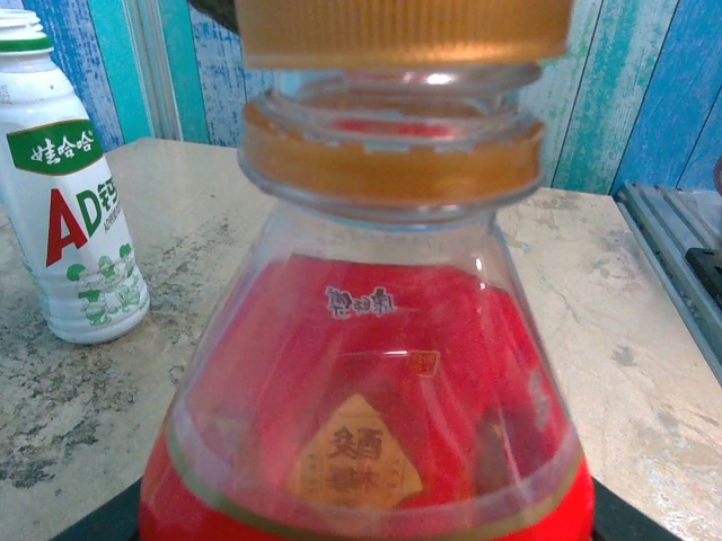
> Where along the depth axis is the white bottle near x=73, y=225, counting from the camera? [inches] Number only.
10.2
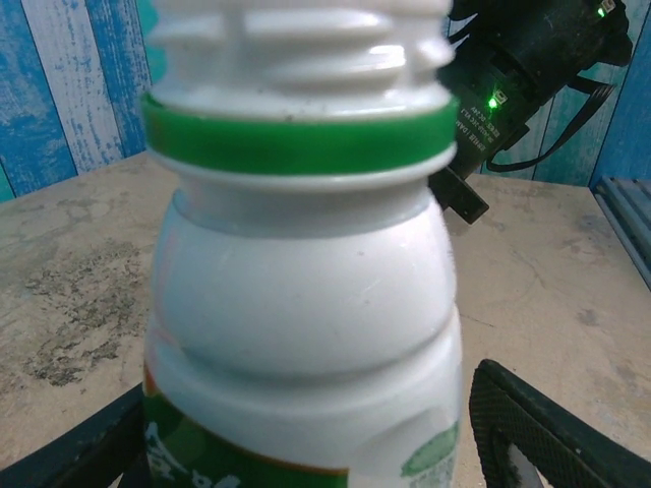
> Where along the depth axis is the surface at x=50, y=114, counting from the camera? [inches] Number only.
21.5
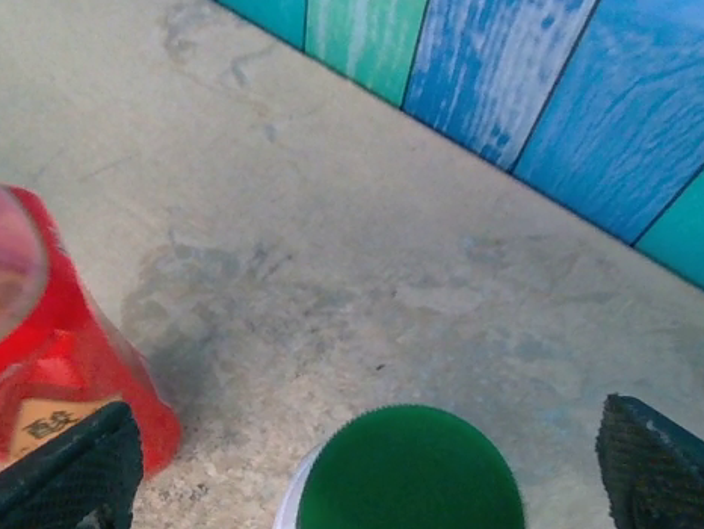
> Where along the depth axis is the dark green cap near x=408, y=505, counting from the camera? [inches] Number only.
4.0
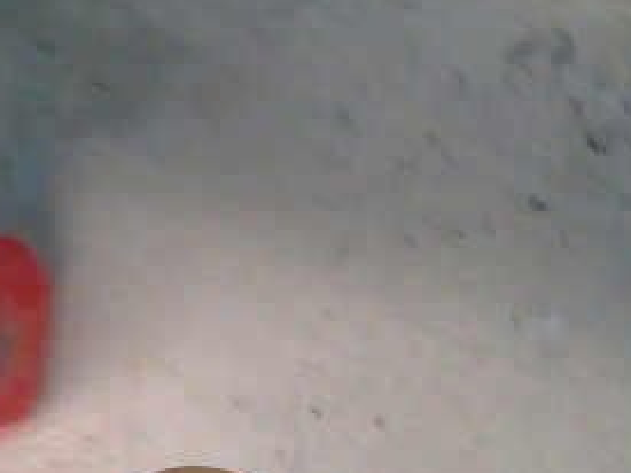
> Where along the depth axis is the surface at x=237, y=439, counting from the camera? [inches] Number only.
10.2
